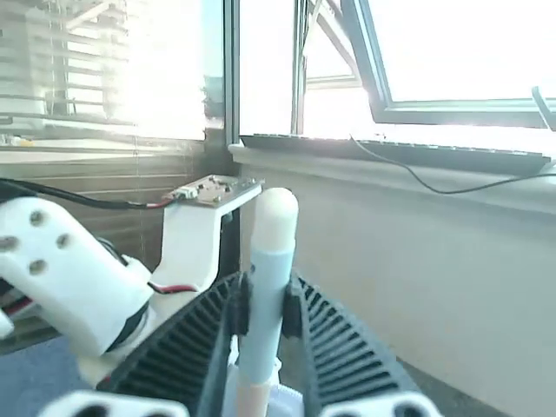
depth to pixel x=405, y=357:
0.556 meters
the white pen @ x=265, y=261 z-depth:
0.114 meters
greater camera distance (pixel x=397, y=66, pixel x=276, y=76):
pixel x=397, y=66
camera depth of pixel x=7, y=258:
0.111 meters
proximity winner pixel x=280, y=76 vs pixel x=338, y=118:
pixel x=280, y=76
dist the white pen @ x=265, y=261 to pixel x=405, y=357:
0.512 meters
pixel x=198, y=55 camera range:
0.694 meters
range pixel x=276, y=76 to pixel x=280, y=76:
0.010 meters
